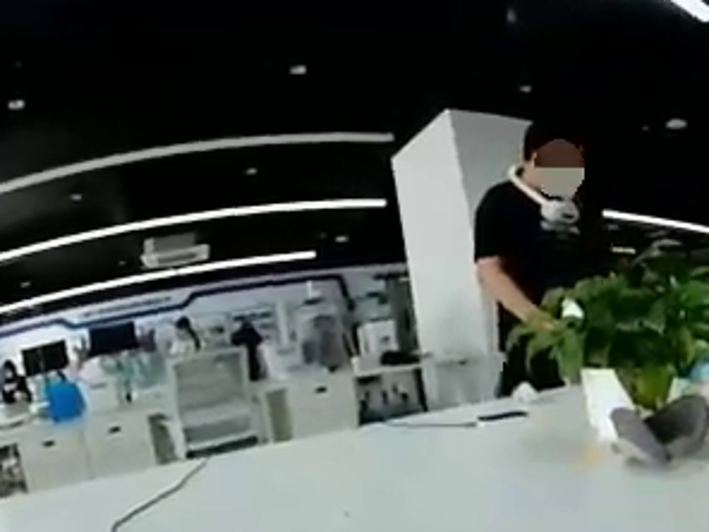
Straight-line distance, the spot at (547, 509) to the spot at (202, 283) (metres)? Round it. Tell me briefly.
Roughly 5.1 m.
Which object lies further away from the lens, the spot at (202, 283) or the spot at (350, 331)? Tell me briefly.
The more distant is the spot at (202, 283).
How much distance separates the camera from the spot at (314, 221) (metres)? Round it. Tell me briefly.
Estimated at 5.5 m.
Depth estimate for the spot at (46, 329), please. Report lengths in metres. Round it. Tell me briefly.
Roughly 4.8 m from the viewpoint.
closer one? the spot at (547, 509) / the spot at (286, 377)
Tell me briefly.
The spot at (547, 509), it seems.
